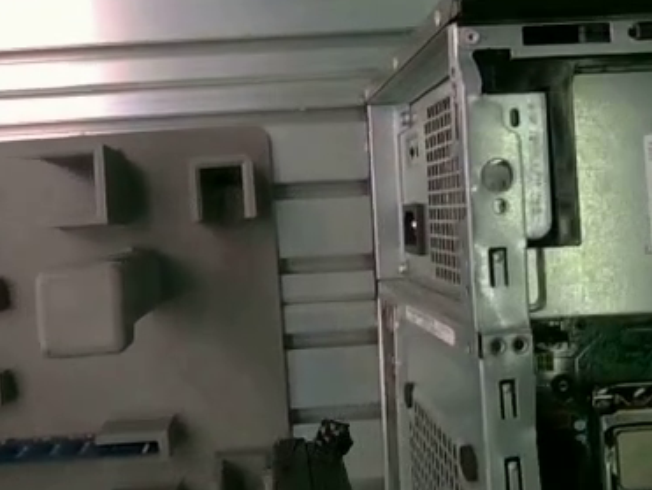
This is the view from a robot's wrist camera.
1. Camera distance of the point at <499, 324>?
about 20.7 cm
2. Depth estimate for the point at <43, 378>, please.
about 35.2 cm
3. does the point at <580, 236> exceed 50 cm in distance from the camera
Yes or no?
no
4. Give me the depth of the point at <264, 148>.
about 36.4 cm
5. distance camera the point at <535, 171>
about 20.8 cm
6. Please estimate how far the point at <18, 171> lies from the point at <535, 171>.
about 26.1 cm
